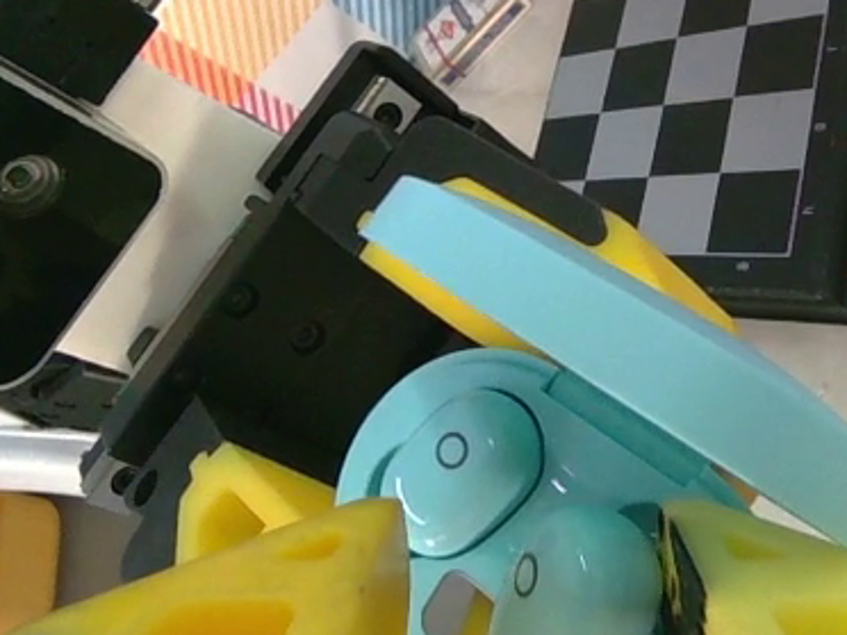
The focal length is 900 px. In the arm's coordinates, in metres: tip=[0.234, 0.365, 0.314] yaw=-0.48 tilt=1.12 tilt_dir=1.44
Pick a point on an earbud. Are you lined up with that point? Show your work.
Earbud: at (579, 601)
Where the gripper would land if it went straight down: (534, 545)
Error right in the picture: about 0.008 m
Error up in the picture: about -0.006 m
Picture right, in the arm's axes = (cos(yaw), sin(yaw)) = (cos(-0.48), sin(-0.48)) = (0.887, -0.462)
Picture up, in the arm's axes = (-sin(yaw), cos(yaw)) = (0.462, 0.887)
Move = error right * picture right + error up * picture up = 0.008 * (0.887, -0.462) + (-0.006) * (0.462, 0.887) = (0.004, -0.009) m
New position = tip + move = (0.234, 0.365) + (0.004, -0.009) = (0.238, 0.356) m
Distance to move = sqrt(0.004^2 + (-0.009)^2) = 0.010 m
Lined up (within 0.02 m)? 0.010 < 0.02, so yes
